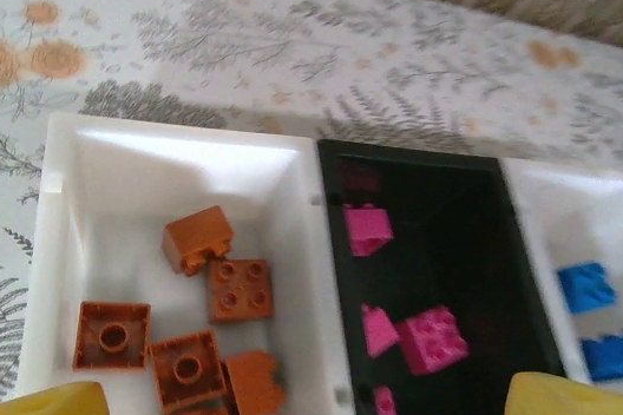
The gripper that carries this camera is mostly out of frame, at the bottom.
[INFO] gripper advance to level with the orange lego at pixel column 195, row 238 (cm): 14.3
[INFO] gripper advance to level with the blue lego at pixel column 589, row 291 (cm): 19.0
[INFO] gripper advance to level with the orange-brown brick at pixel column 240, row 294 (cm): 13.8
[INFO] sideways move to the blue lego at pixel column 589, row 291 (cm; positive means right): 19.4
[INFO] end effector lateral offset to the orange-brown brick at pixel column 240, row 294 (cm; use signs: + is right): -3.3
[INFO] the orange lego at pixel column 195, row 238 offset from gripper (L/R) (cm; count right as positive): -5.5
